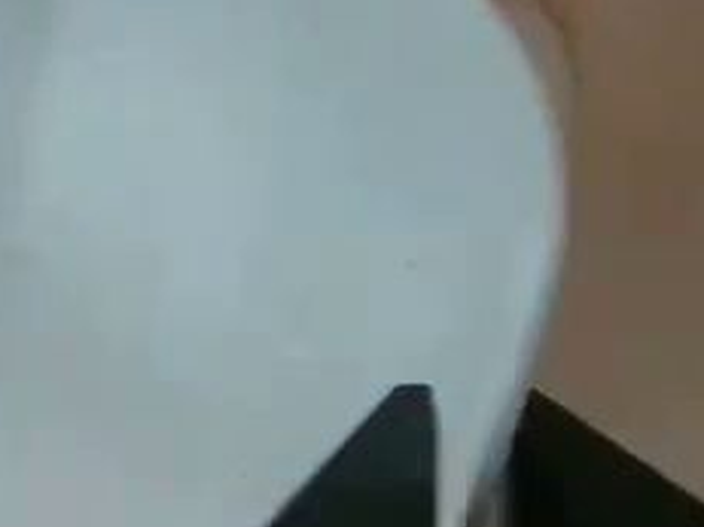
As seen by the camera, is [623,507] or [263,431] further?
[263,431]

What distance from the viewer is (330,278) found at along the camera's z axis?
0.584 feet

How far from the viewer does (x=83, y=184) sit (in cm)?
19.3

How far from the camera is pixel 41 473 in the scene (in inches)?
8.30

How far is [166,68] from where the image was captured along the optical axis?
0.181 meters

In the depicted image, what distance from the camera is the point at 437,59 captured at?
163 mm

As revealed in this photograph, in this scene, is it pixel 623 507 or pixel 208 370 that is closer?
pixel 623 507

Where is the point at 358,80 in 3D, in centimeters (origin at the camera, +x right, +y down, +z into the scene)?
(0.1, -3.1, 16.9)

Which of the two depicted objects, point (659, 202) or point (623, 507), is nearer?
point (623, 507)

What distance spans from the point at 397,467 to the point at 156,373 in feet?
0.400

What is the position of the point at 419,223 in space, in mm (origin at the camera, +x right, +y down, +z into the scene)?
(12, -7, 170)

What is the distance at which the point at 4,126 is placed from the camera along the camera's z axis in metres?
0.196

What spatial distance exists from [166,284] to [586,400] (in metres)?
0.083

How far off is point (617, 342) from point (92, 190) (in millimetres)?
104

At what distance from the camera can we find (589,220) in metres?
0.176

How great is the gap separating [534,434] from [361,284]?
87 mm

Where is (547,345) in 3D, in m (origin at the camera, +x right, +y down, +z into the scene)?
(0.037, 0.015, 0.186)

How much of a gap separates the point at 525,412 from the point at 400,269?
77 millimetres

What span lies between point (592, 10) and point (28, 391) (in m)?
0.136

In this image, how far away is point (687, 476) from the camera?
0.185 m

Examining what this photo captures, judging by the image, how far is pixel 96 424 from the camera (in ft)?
0.672
